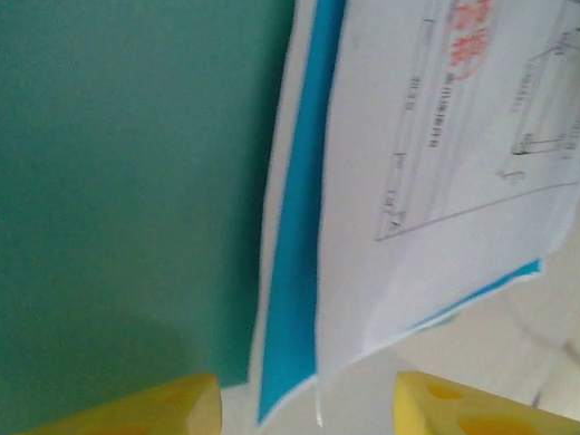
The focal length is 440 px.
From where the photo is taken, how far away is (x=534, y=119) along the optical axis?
170 mm

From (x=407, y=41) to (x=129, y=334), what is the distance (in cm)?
9.0

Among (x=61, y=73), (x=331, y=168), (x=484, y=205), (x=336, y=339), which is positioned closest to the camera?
(x=61, y=73)

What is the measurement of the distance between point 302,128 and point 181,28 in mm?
33

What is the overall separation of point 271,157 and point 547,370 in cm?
45.0

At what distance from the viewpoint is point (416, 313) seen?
6.58 inches

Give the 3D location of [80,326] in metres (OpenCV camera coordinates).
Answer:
(-0.038, 0.020, 0.080)

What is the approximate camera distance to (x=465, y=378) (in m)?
0.252

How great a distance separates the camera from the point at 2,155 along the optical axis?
0.203 ft

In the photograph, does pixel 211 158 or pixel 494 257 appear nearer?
pixel 211 158

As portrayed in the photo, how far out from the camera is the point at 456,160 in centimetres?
14.1

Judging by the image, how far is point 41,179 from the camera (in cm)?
6.6

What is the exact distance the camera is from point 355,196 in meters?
0.114

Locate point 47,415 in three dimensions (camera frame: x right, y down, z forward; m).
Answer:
(-0.046, 0.037, 0.082)

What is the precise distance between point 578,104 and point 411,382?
0.579 ft

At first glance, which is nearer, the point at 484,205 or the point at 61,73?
the point at 61,73

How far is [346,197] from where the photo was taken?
11.2cm

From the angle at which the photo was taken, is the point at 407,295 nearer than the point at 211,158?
No

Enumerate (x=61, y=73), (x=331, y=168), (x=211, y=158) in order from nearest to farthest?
(x=61, y=73), (x=211, y=158), (x=331, y=168)

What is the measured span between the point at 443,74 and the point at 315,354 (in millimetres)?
87

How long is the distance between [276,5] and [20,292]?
0.066m

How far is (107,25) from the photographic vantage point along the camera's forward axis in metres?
0.064

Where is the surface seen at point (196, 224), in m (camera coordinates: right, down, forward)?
(-0.018, 0.001, 0.088)
